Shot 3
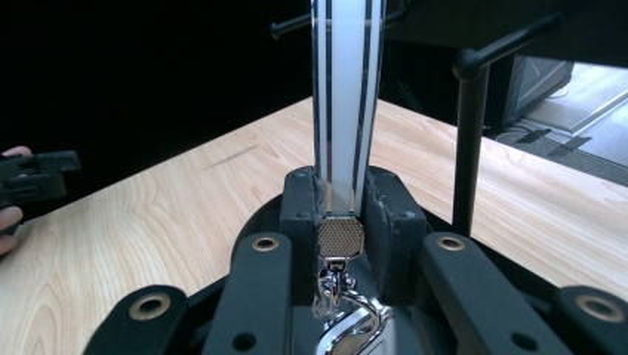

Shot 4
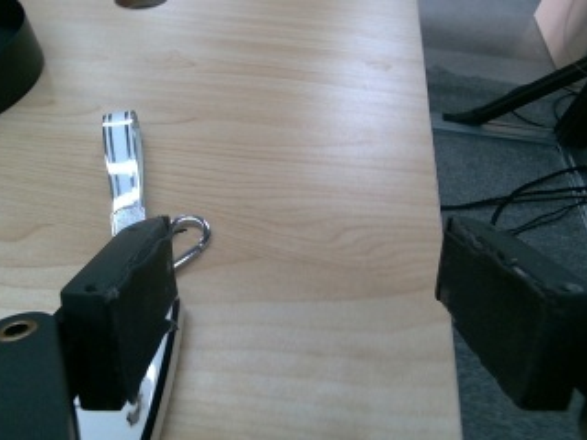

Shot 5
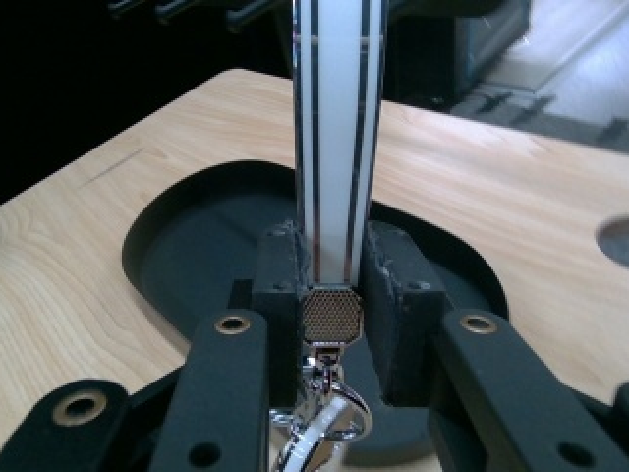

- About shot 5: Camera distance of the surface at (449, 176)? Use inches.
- 14.0 inches.
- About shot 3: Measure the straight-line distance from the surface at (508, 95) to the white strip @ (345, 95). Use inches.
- 60.5 inches.
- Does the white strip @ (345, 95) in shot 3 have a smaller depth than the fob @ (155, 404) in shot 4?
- Yes.
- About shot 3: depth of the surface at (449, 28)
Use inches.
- 5.3 inches.
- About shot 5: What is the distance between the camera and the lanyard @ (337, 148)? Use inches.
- 3.4 inches.
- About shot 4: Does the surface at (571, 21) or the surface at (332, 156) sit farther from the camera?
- The surface at (571, 21).
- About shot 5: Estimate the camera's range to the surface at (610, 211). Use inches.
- 11.6 inches.
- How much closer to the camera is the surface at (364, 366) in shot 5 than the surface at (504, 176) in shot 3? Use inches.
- 2.7 inches.
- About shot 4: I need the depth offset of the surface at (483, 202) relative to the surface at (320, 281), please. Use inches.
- 35.1 inches.
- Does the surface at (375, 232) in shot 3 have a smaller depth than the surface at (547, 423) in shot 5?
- No.
